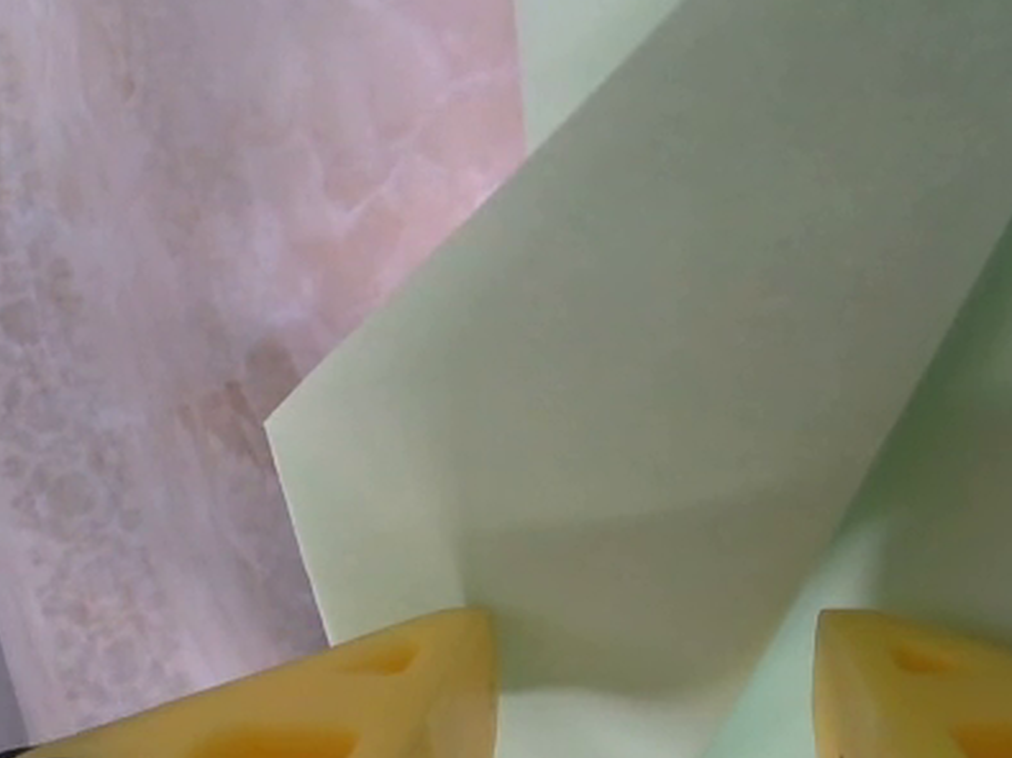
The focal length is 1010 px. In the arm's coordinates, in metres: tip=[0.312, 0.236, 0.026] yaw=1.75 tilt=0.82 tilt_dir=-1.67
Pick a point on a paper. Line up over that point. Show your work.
Paper: pixel (856, 165)
Going straight down, the gripper lands at: (726, 616)
Gap right in the image ≈ 0.012 m
Gap up in the image ≈ 0.047 m
Image right, in the arm's axes = (cos(yaw), sin(yaw)) = (cos(1.75), sin(1.75)) = (-0.178, 0.984)
Image up, in the arm's axes = (-sin(yaw), cos(yaw)) = (-0.984, -0.178)
Move = gap right · image right + gap up · image up = 0.012 · (-0.178, 0.984) + 0.047 · (-0.984, -0.178) = (-0.048, 0.003) m
New position = tip + move = (0.312, 0.236) + (-0.048, 0.003) = (0.264, 0.239) m
Distance to move = √((-0.048)² + 0.003²) = 0.048 m
Already lined up (within 0.02 m)? 0.048 ≥ 0.02, so no
